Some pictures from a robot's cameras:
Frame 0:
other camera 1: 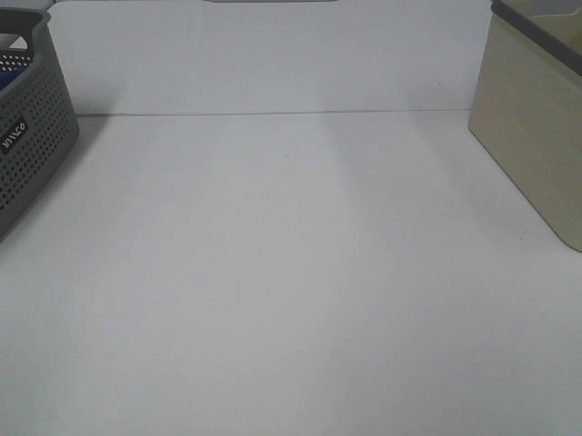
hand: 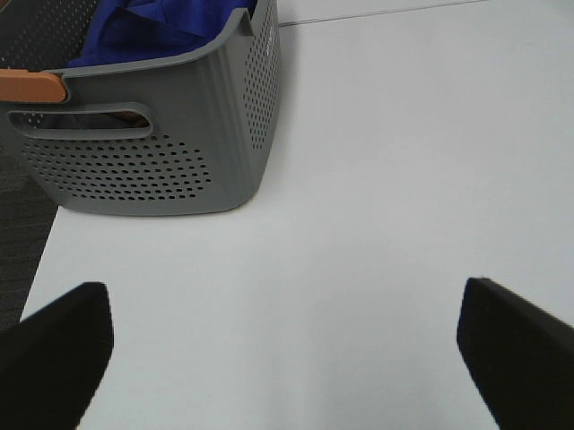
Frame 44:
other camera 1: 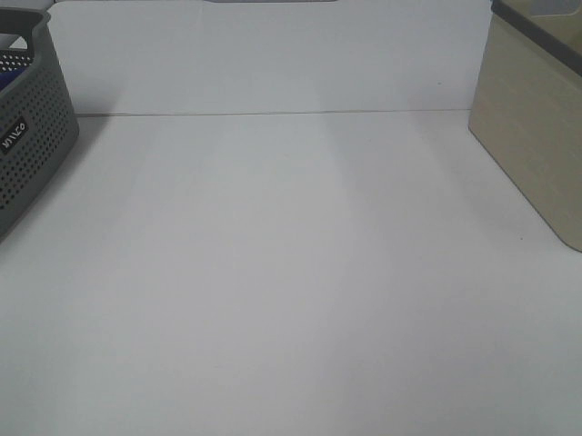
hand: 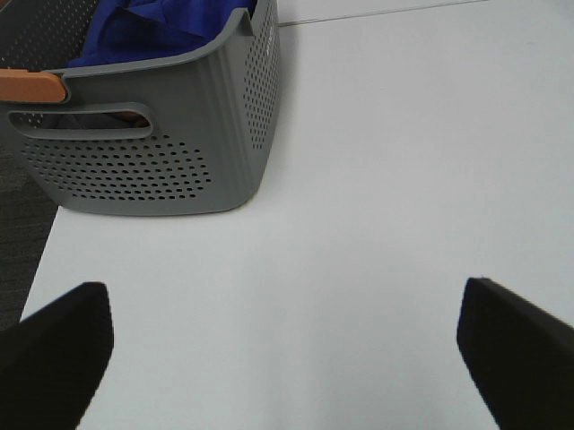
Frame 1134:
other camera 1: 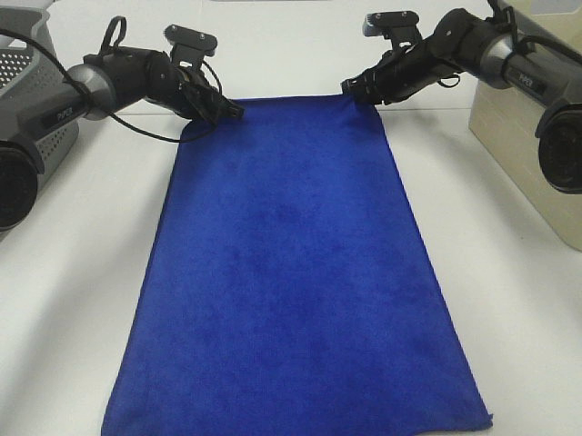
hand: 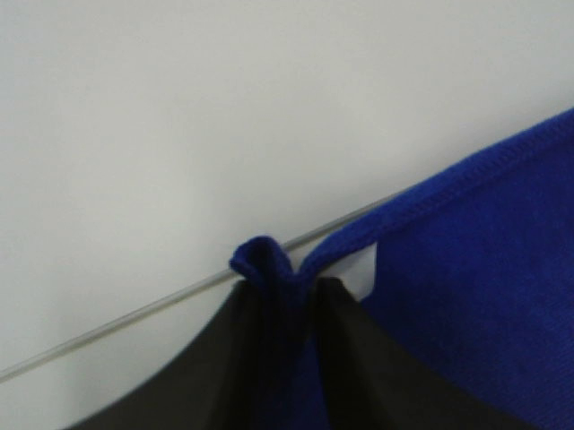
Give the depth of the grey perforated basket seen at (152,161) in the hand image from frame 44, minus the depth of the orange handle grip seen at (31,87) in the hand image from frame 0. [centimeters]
7.3 centimetres
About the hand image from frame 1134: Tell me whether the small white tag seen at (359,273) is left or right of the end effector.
Right
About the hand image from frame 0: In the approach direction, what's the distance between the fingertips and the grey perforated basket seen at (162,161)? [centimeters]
28.0 centimetres
